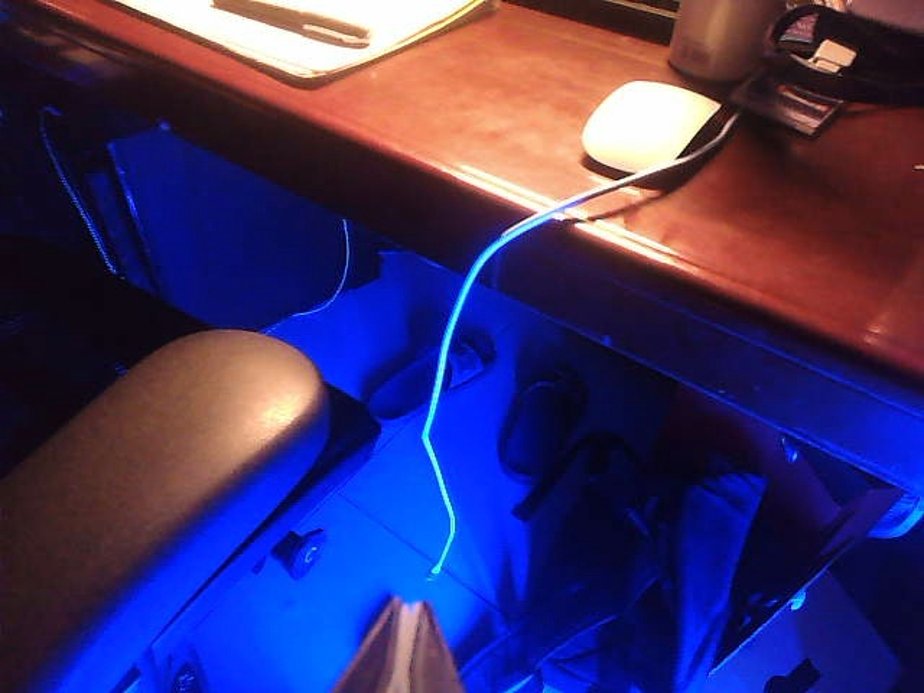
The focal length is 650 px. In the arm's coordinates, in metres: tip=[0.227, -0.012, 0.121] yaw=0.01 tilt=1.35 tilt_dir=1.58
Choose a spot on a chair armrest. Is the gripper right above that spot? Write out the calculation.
Chair armrest: pixel (146, 462)
Going straight down, the gripper lands: below the image
Gap right in the image ≈ -0.126 m
Gap up in the image ≈ 0.125 m
Image right, in the arm's axes = (cos(yaw), sin(yaw)) = (cos(0.01), sin(0.01)) = (1.000, 0.010)
Image up, in the arm's axes = (-sin(yaw), cos(yaw)) = (-0.010, 1.000)
Move = gap right × image right + gap up × image up = -0.126 × (1.000, 0.010) + 0.125 × (-0.010, 1.000) = (-0.127, 0.124) m
New position = tip + move = (0.227, -0.012) + (-0.127, 0.124) = (0.100, 0.112) m
Length of the move = √((-0.127)² + 0.124²) = 0.177 m
Lined up (within 0.02 m)? 0.177 ≥ 0.02, so no
